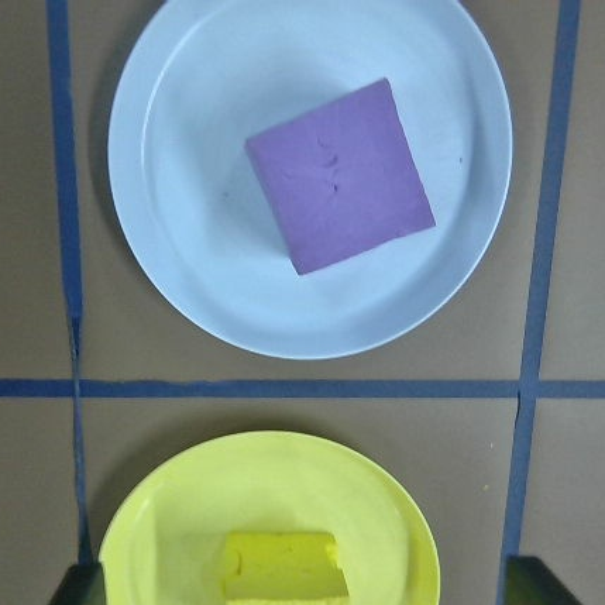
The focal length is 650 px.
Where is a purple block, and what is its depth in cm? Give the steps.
Location: (339, 176)
Edges: (314, 108), (370, 249)
Size in the image = sqrt((370 - 314)**2 + (249 - 108)**2) = 152 px
Real size ~ 6.2 cm
Distance from the camera = focal length * real size / size in the image = 650 * 6.2 / 152 = 26.5 cm
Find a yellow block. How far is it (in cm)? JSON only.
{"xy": [284, 600], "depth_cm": 31.4}
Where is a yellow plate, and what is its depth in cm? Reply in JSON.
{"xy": [162, 522], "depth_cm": 37.0}
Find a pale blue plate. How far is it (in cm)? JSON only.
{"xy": [206, 168], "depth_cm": 32.1}
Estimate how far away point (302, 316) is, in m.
0.344
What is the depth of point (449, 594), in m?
0.391
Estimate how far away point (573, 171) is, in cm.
33.3
